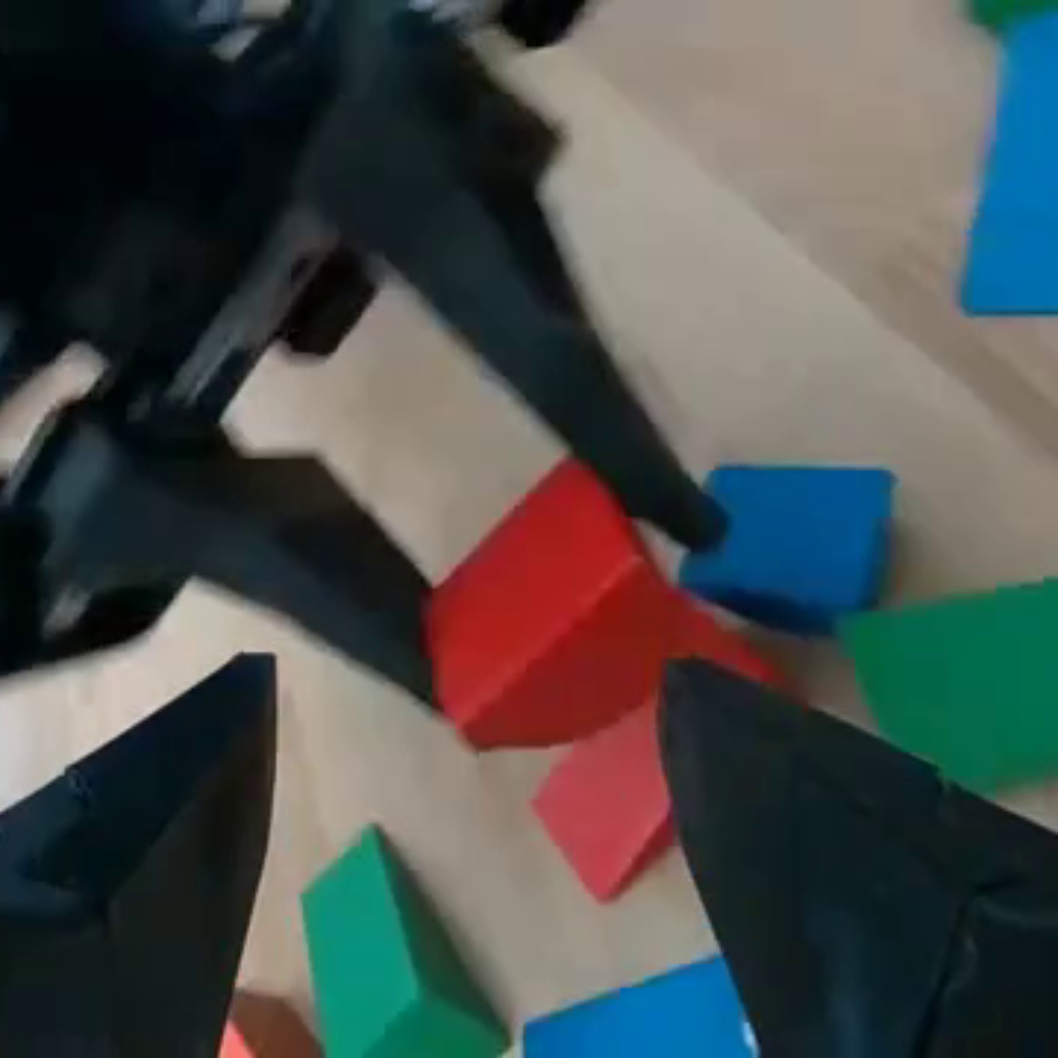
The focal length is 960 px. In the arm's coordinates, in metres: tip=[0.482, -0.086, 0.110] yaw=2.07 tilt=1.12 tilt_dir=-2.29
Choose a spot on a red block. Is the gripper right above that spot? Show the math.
Red block: pixel (539, 606)
Spot straight below the gripper: (784, 930)
Gap right in the picture: about 0.002 m
Gap up in the picture: about 0.022 m
Picture right, in the arm's axes = (cos(yaw), sin(yaw)) = (cos(2.07), sin(2.07)) = (-0.479, 0.878)
Picture up, in the arm's axes = (-sin(yaw), cos(yaw)) = (-0.878, -0.479)
Move = gap right * picture right + gap up * picture up = 0.002 * (-0.479, 0.878) + 0.022 * (-0.878, -0.479) = (-0.020, -0.009) m
Target = tip + move = (0.482, -0.086) + (-0.020, -0.009) = (0.462, -0.095) m
Length of the move = sqrt((-0.020)^2 + (-0.009)^2) = 0.022 m
Lined up (within 0.02 m)? 0.022 >= 0.02, so no
